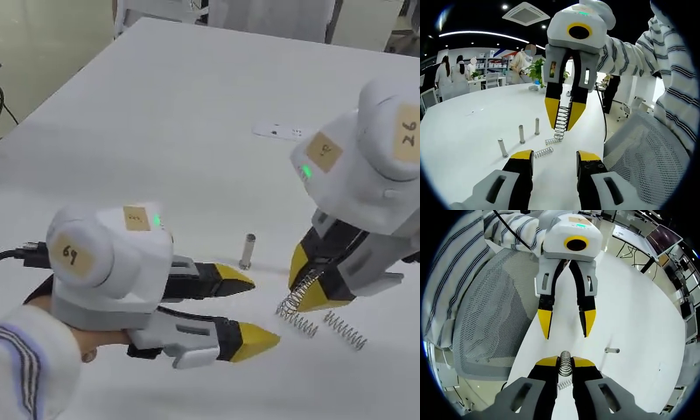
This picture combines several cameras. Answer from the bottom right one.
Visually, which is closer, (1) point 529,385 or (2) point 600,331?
(1) point 529,385

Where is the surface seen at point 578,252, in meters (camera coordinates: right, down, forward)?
(0.019, -0.083, 0.098)

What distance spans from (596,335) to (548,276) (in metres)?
0.199

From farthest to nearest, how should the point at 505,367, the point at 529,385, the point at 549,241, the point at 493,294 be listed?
the point at 505,367, the point at 493,294, the point at 549,241, the point at 529,385

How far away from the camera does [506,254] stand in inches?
6.33

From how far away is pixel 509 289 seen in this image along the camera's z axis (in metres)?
0.214

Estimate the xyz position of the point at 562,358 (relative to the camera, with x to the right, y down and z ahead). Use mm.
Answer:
(-2, 57, 118)

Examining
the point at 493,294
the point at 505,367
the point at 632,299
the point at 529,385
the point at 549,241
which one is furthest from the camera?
the point at 632,299

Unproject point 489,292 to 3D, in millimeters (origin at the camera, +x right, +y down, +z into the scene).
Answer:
(-178, -58, 164)

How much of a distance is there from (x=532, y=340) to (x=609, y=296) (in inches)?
11.09

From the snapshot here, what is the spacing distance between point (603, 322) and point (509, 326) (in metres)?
0.274

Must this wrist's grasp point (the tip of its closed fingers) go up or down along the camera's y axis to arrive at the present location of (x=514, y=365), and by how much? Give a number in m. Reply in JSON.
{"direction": "down", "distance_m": 0.076}

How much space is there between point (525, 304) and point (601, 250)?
46.3 centimetres

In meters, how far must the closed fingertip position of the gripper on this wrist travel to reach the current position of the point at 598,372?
0.065

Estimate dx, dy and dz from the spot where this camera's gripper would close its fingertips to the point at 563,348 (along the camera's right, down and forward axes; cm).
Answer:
(-0.4, 2.2, 10.8)

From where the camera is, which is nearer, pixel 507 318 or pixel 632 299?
pixel 507 318

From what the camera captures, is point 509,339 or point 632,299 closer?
point 509,339

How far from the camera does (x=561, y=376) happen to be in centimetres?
21.0

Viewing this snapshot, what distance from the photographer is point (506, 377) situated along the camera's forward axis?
20.1 cm

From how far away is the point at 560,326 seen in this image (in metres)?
0.251

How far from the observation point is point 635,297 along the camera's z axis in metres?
0.290

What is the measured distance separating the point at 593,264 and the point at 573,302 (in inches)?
5.98

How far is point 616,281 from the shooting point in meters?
0.309

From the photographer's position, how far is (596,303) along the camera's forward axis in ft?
0.904

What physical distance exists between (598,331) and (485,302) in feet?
1.006

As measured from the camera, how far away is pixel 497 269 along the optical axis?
0.162m

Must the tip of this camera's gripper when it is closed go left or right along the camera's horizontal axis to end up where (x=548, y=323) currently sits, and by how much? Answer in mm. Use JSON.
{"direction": "left", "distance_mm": 27}
